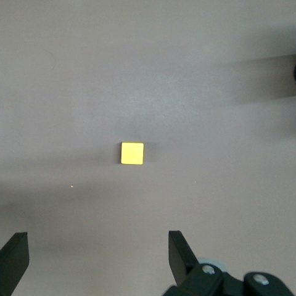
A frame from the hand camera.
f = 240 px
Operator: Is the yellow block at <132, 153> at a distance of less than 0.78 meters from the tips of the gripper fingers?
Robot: Yes
